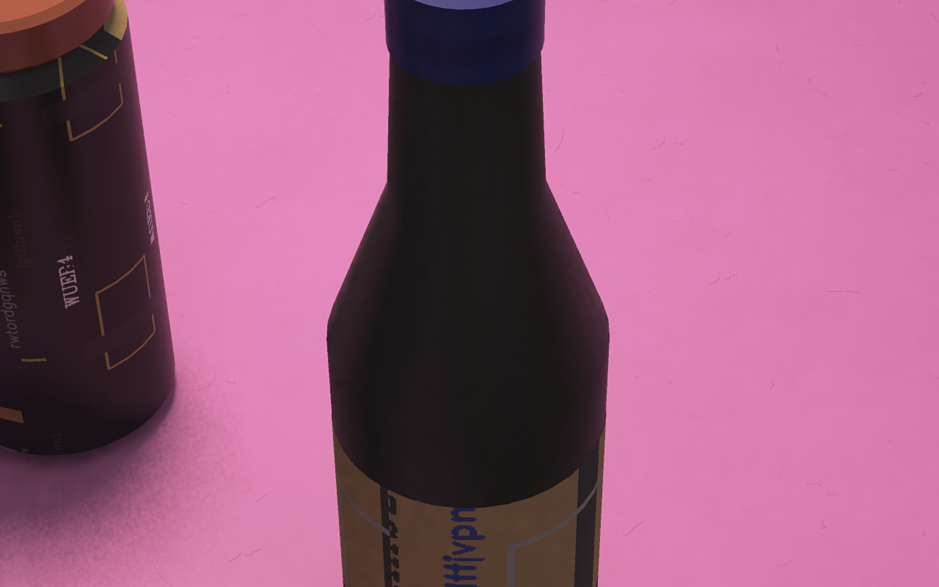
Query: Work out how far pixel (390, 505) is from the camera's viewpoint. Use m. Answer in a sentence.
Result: The camera is separated from pixel (390, 505) by 0.470 m.
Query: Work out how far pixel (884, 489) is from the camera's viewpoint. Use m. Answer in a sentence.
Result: The camera is separated from pixel (884, 489) by 0.621 m.
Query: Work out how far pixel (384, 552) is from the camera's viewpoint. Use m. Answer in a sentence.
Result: The camera is separated from pixel (384, 552) by 0.482 m.
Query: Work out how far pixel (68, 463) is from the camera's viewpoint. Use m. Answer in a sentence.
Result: The camera is separated from pixel (68, 463) by 0.630 m.
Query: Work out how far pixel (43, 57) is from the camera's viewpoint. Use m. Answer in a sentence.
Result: The camera is separated from pixel (43, 57) by 0.539 m.
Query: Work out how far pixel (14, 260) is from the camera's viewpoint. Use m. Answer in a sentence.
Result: The camera is separated from pixel (14, 260) by 0.574 m.
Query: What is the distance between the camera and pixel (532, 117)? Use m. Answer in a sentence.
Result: Pixel (532, 117) has a depth from the camera of 0.421 m.
